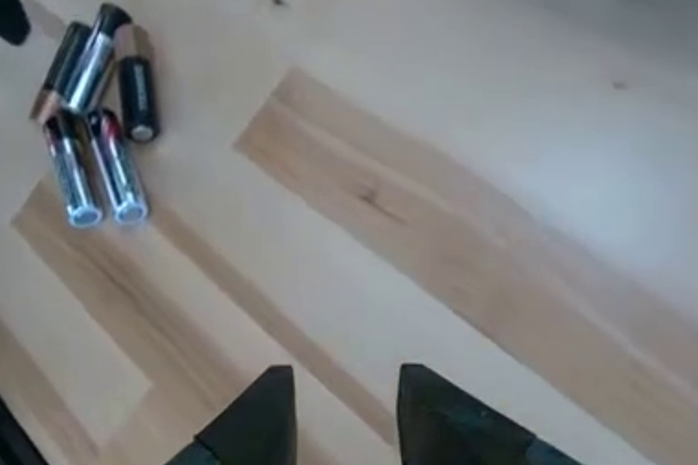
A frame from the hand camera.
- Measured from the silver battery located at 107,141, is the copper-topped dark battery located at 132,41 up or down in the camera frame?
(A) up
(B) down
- (A)
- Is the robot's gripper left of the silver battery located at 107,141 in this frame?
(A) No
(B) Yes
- (A)
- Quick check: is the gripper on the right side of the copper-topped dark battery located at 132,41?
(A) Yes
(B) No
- (A)
